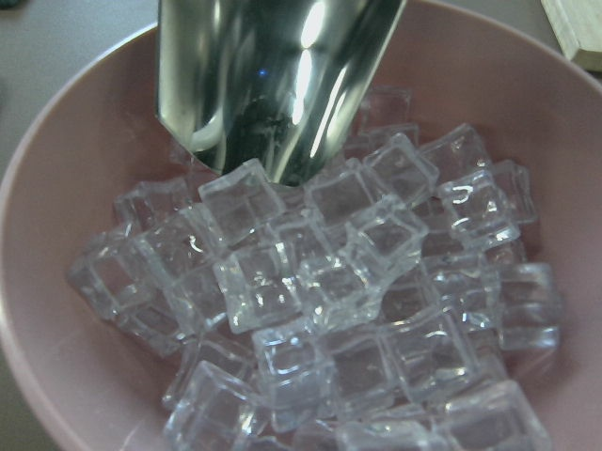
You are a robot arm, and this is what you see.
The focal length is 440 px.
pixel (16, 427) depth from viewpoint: 18.7 centimeters
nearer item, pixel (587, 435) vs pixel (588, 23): pixel (587, 435)
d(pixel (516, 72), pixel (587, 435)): 14.4 centimeters
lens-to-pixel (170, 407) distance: 16.3 centimeters
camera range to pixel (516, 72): 18.9 centimeters
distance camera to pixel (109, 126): 18.6 centimeters
